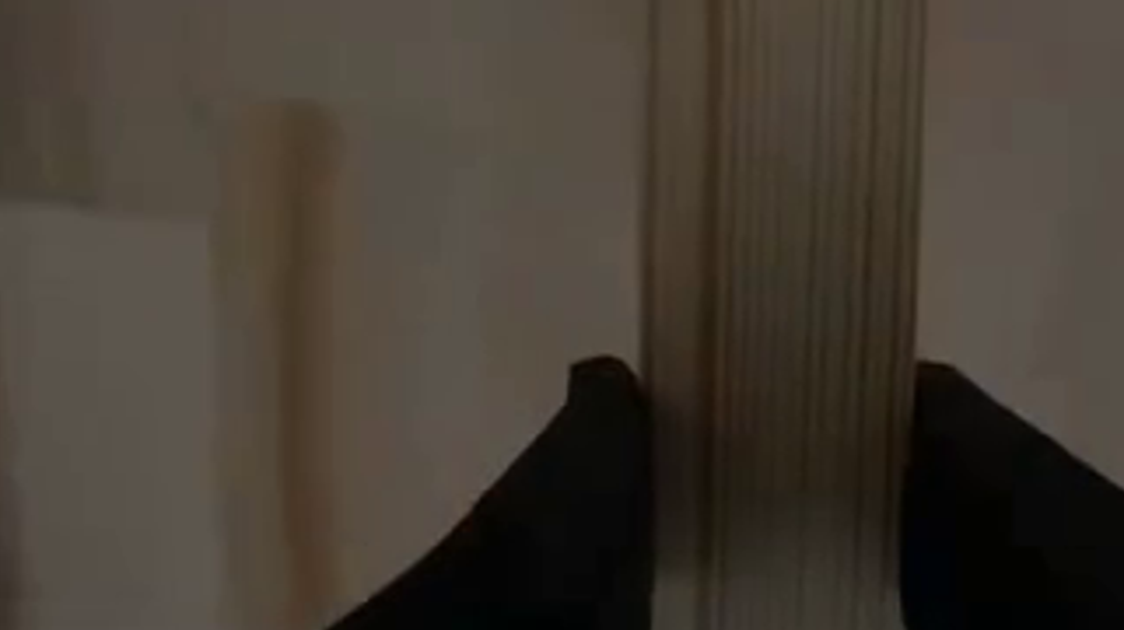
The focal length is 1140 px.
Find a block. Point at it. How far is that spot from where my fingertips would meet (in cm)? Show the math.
Where the fingertips would meet: at (789, 432), depth ≈ 11.0 cm
Block: at (779, 194), depth ≈ 9.4 cm
Ahead = object depth − fingertip depth = 9.4 − 11.0 = -1.6 cm
Right of the fingertips ≈ -0.2 cm
Down from the fingertips ≈ -2.2 cm
Total distance = √(ahead² + right² + down²) = √((-1.6)² + (-0.2)² + (-2.2)²) = 2.7 cm
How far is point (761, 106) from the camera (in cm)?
9.3
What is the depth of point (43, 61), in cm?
19.6
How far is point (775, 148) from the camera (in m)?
0.09
